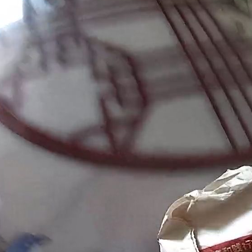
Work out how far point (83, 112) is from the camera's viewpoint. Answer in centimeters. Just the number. 20.9
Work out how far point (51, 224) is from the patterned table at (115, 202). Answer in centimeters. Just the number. 4.5
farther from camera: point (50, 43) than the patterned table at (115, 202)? Yes
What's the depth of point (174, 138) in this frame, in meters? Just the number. 0.191
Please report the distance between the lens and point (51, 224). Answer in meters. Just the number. 0.166
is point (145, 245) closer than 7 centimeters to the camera No
